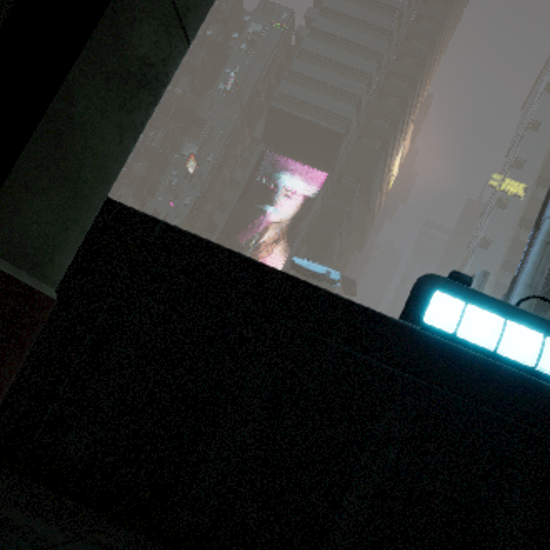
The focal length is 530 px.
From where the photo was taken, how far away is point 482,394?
3.42 m

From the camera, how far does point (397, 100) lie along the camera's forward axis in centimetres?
6937

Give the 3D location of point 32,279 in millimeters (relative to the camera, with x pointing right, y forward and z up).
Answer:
(-1280, 3002, -40)

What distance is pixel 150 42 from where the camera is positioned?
329 centimetres

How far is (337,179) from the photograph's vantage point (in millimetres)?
66867

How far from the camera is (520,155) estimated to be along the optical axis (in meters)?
70.7

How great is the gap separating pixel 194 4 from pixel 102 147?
109 centimetres

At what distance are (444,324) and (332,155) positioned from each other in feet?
200

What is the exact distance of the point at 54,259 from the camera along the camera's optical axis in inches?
123

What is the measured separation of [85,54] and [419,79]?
7328cm

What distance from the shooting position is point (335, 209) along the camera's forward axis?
6512 centimetres

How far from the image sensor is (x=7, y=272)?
278 cm

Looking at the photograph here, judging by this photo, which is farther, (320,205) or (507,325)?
(320,205)

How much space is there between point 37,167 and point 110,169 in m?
0.58

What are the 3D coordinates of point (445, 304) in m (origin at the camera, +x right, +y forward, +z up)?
(1.19, 3.63, -0.20)

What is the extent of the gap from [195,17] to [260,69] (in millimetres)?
70976

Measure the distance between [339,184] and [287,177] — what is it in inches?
601

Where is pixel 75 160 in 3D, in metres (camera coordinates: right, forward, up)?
(-1.03, 3.03, 0.57)

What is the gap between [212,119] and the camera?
69.1 meters
